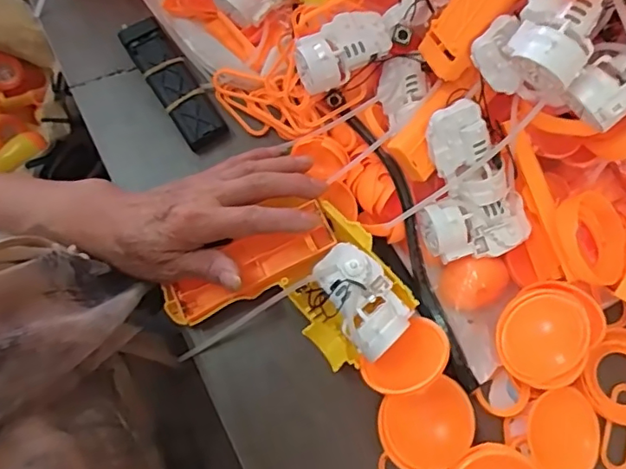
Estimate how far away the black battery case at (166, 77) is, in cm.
41.0
